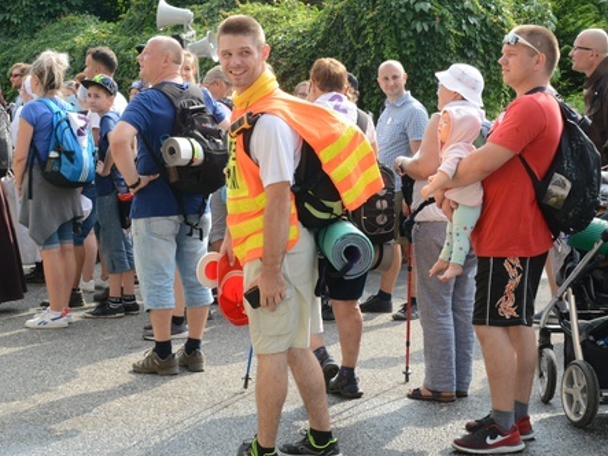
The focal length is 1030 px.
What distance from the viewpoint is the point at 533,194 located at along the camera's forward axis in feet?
15.8

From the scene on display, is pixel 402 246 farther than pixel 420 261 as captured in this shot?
Yes

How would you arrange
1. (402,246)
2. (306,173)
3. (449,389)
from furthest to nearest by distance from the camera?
(402,246)
(449,389)
(306,173)

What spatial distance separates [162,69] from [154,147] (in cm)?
53

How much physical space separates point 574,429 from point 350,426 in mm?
1170

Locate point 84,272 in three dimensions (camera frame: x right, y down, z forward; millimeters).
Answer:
(-2010, 407, 9539)

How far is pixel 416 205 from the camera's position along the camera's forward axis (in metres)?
5.96

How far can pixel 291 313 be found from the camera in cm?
463

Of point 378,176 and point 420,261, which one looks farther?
point 420,261

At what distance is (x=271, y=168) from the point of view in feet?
14.5

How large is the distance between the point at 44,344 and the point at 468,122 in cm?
387

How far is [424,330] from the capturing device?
5960 millimetres

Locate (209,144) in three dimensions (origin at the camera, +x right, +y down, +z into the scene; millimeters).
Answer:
(-584, -513, 6388)

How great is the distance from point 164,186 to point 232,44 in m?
2.03

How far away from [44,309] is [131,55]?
8.08m

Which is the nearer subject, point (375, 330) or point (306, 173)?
point (306, 173)

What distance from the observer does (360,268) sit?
481cm

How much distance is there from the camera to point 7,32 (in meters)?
22.7

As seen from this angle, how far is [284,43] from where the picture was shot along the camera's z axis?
12.9m

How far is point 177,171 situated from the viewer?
631cm

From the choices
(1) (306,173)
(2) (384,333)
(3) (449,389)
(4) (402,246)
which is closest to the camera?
(1) (306,173)

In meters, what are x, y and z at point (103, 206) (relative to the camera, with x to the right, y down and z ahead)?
(-1.67, -0.18, 8.66)

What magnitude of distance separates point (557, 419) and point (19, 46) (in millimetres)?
17980
